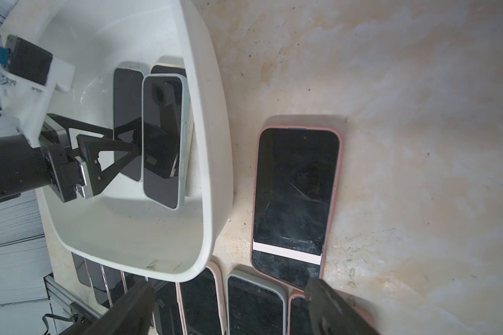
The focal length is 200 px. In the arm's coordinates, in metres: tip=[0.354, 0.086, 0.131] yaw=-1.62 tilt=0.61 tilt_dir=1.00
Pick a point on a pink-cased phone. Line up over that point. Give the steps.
Pink-cased phone: pixel (270, 126)
Where the gripper would land: (292, 208)
Offset right in the picture ≈ -0.024 m
Offset up in the picture ≈ 0.072 m
Picture right, in the arm's axes = (cos(yaw), sin(yaw)) = (cos(-1.62), sin(-1.62)) = (-0.049, -0.999)
Picture up, in the arm's axes = (-sin(yaw), cos(yaw)) = (0.999, -0.049)
Move = offset right × picture right + offset up × picture up = -0.024 × (-0.049, -0.999) + 0.072 × (0.999, -0.049) = (0.073, 0.020) m
New position = tip + move = (0.354, 0.086) + (0.073, 0.020) = (0.427, 0.106) m
Length of the move = √(0.073² + 0.020²) = 0.076 m
Already lined up (within 0.02 m)? 0.076 ≥ 0.02, so no
